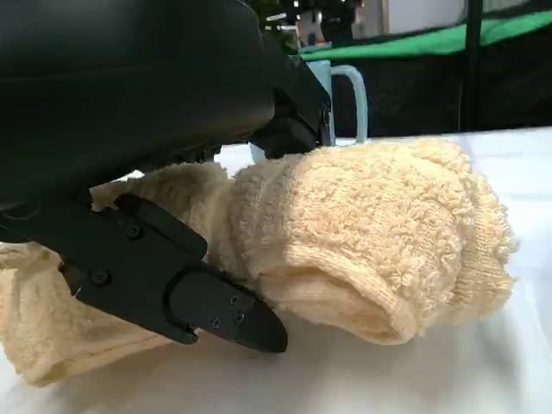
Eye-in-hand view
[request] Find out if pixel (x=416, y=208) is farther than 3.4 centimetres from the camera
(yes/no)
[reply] yes
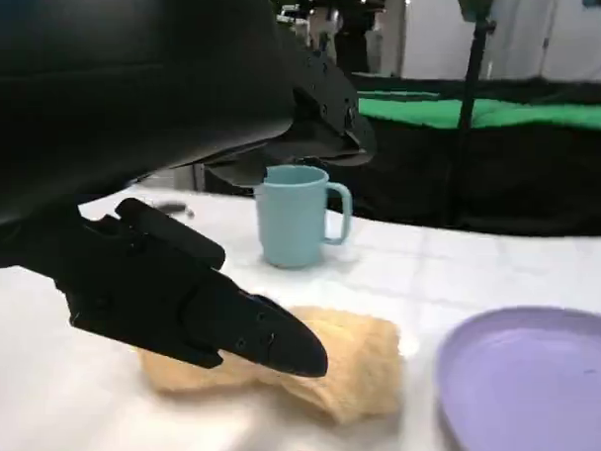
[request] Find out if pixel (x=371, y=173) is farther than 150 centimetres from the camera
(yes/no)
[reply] no
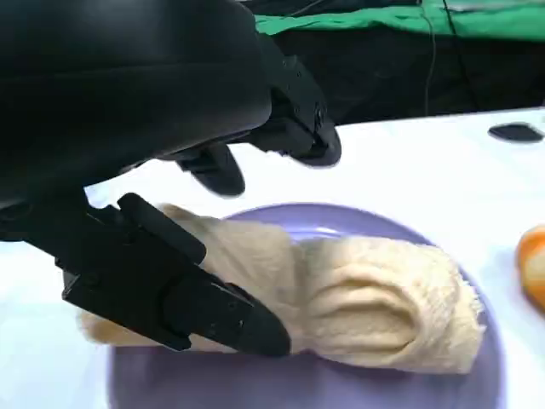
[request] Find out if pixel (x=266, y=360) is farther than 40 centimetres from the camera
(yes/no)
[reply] no
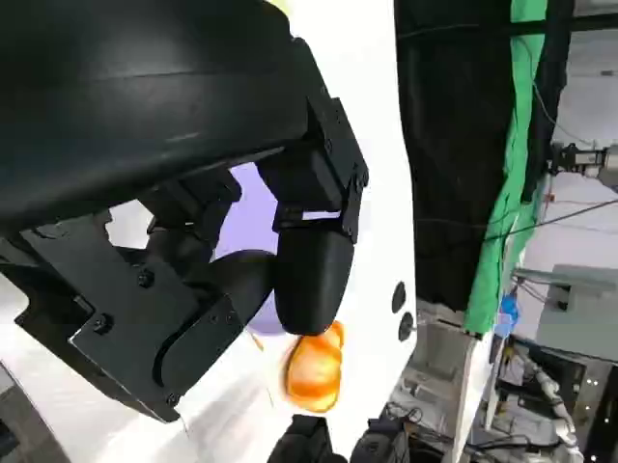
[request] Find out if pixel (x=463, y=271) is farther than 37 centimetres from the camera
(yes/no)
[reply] yes
